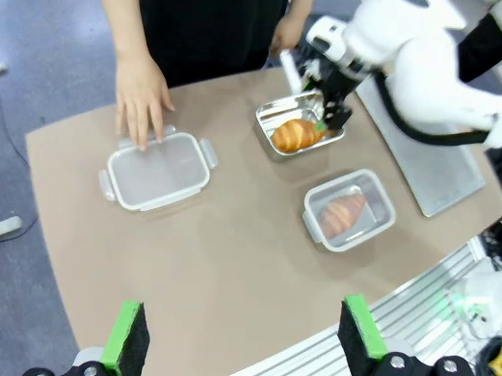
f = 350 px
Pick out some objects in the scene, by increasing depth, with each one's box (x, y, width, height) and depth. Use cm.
1. croissant: [319, 194, 47, 45]; 67.9 cm
2. clear plastic container: [99, 127, 119, 84]; 68.0 cm
3. croissant: [271, 119, 55, 33]; 71.3 cm
4. clear plastic container: [303, 170, 93, 83]; 72.4 cm
5. metal container: [256, 91, 89, 71]; 73.6 cm
6. metal baking tray: [357, 79, 129, 138]; 83.3 cm

